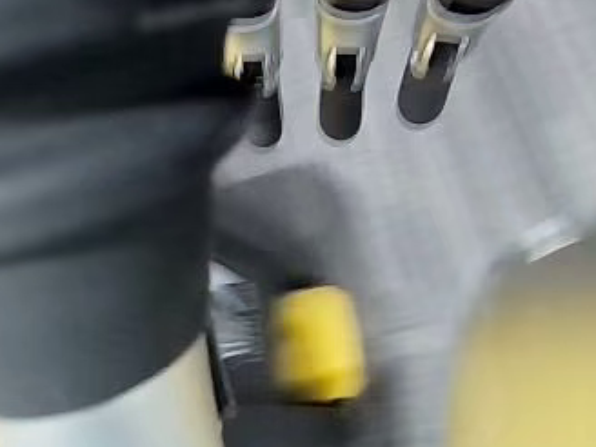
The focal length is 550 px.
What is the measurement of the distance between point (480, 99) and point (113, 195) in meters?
0.65

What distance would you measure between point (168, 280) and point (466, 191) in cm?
59.6

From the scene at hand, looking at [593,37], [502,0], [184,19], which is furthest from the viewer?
[593,37]

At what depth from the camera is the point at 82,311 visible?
0.185 ft

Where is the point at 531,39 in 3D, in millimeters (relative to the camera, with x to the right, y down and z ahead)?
(274, -217, 631)

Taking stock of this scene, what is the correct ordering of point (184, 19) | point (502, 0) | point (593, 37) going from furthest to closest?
point (593, 37), point (502, 0), point (184, 19)

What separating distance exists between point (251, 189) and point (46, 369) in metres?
0.70

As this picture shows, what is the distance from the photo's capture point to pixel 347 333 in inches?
23.35

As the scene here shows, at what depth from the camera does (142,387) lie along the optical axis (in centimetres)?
6.3

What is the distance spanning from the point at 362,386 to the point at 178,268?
0.58m

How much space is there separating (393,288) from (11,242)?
1.965ft

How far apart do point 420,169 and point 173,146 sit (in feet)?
2.03

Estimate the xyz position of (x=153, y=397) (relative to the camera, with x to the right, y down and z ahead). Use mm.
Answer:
(-17, 20, 65)

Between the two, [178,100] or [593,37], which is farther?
[593,37]

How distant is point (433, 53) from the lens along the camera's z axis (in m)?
0.13

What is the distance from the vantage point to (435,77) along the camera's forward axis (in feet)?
0.48

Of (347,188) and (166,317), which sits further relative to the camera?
(347,188)

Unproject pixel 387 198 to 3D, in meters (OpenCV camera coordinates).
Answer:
(0.108, -0.030, 0.660)

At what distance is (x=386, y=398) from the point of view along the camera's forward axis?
0.60 meters

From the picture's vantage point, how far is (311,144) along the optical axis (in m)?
0.73

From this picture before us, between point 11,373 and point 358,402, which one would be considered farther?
point 358,402

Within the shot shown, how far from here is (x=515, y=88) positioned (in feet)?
2.05

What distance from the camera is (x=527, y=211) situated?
58.6 centimetres
